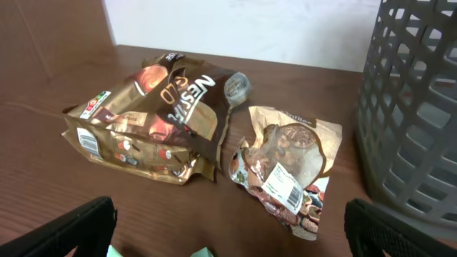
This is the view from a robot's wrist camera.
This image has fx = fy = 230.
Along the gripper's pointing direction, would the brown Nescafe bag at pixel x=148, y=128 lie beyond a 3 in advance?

Yes.

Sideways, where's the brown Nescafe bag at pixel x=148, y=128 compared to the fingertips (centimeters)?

9.5 cm to the left.

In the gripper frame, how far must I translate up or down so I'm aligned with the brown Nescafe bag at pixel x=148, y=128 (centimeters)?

4.7 cm down.

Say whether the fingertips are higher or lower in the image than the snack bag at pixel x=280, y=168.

Lower.

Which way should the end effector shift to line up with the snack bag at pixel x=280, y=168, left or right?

Right.

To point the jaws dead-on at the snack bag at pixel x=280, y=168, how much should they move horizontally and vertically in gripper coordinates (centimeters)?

6.0 cm to the right, then 9.1 cm down.

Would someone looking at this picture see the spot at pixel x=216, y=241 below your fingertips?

Yes.

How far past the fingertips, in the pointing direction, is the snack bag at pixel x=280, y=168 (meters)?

0.157 m.

